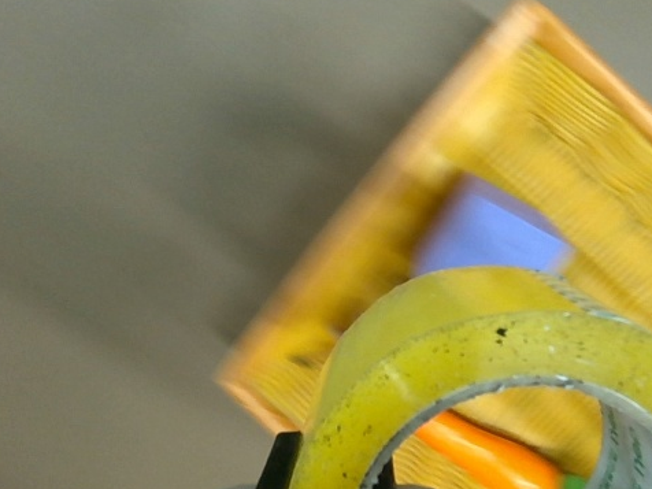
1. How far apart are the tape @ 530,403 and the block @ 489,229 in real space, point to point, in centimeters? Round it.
16 centimeters.
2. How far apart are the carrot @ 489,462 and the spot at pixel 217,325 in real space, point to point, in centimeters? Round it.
22 centimeters.
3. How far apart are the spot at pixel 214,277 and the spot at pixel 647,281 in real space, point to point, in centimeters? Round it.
30 centimeters.
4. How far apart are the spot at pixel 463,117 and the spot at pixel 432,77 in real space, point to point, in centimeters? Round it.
7 centimeters.
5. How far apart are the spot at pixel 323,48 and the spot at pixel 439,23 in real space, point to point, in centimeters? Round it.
7 centimeters.
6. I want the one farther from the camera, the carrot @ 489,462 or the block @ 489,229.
The carrot.
